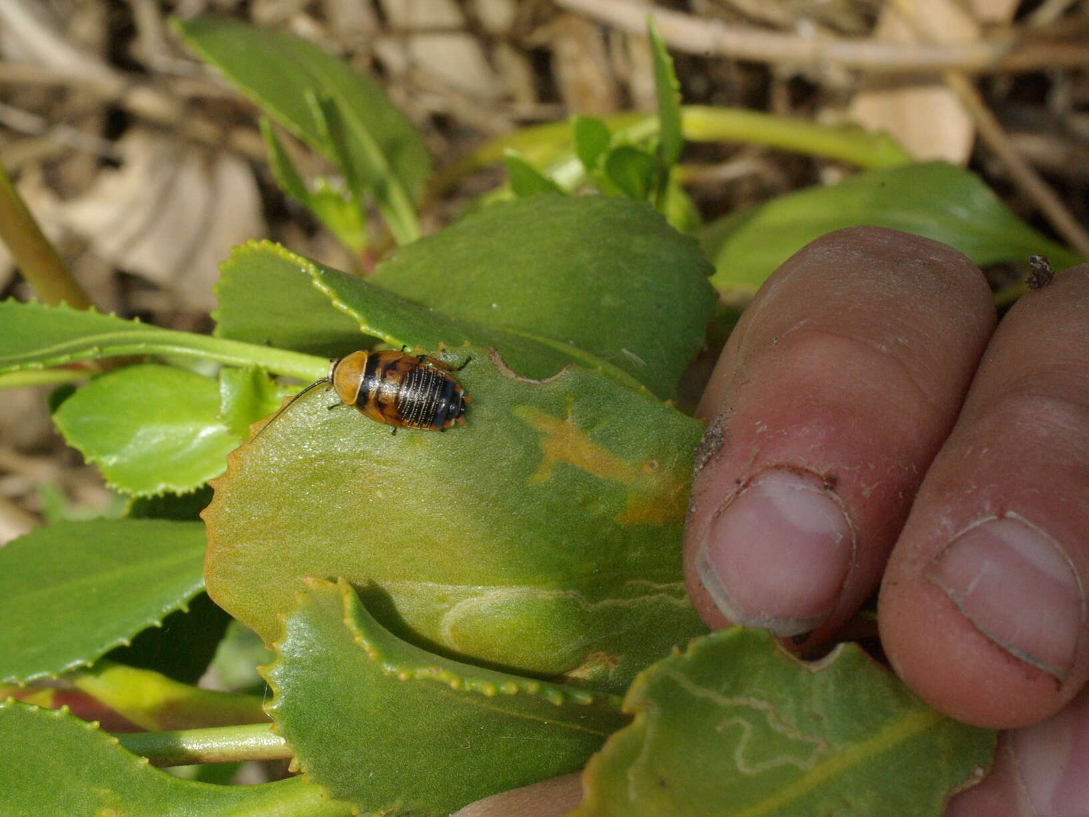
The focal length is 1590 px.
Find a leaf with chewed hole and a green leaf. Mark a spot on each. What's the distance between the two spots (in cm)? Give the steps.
Leaf with chewed hole: at (473, 522), depth ≈ 11.8 cm
Green leaf: at (19, 342), depth ≈ 14.1 cm
Difference across the image ≈ 4.2 cm
Depth difference = 14.1 - 11.8 = 2.3 cm
Straight-line distance = √(difference across the image² + depth difference²) = √(4.2² + 2.3²) = 4.8 cm
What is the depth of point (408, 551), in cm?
11.9
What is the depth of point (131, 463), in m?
0.143
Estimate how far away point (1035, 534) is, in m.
0.103
